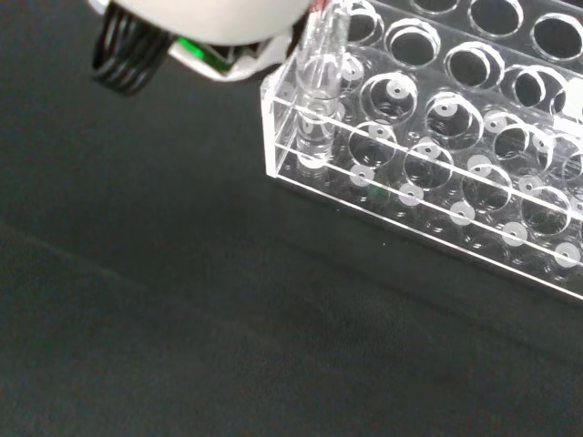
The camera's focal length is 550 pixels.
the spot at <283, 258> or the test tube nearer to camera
The test tube
